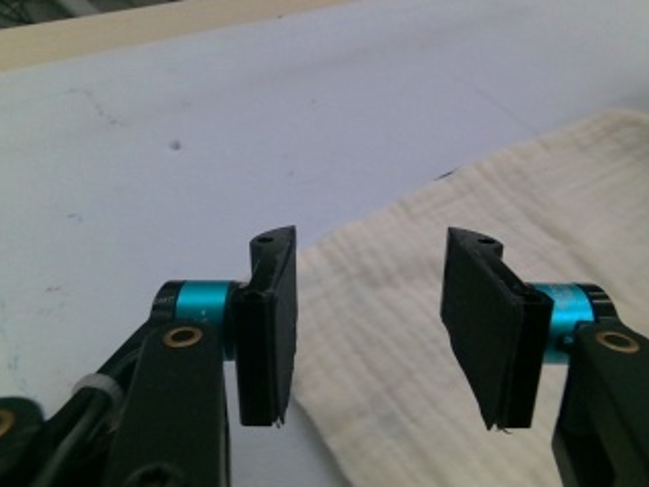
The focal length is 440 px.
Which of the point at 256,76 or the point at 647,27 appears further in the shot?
the point at 647,27

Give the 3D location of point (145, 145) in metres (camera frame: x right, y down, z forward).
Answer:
(-0.089, -0.049, 0.218)

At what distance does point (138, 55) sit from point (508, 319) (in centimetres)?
26.6

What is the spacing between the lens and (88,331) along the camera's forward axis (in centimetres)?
15.8

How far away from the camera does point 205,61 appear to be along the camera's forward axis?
26.7 cm

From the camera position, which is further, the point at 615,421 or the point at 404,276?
the point at 404,276

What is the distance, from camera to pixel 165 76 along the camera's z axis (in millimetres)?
254

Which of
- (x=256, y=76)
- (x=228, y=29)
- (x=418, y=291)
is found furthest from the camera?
(x=228, y=29)

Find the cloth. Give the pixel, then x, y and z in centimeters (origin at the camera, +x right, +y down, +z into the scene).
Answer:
[556, 203], at (12.5, -2.1, 23.4)

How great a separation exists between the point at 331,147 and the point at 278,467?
6.20 inches

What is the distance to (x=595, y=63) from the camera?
0.34m

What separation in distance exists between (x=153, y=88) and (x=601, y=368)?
0.25m

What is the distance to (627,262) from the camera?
216 mm

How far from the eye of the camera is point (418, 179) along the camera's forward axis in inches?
9.08

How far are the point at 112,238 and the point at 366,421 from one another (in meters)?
0.12

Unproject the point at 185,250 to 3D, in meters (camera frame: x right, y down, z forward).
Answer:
(-0.058, 0.003, 0.184)

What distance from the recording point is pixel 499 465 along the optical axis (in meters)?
0.15

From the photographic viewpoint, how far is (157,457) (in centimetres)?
4.9
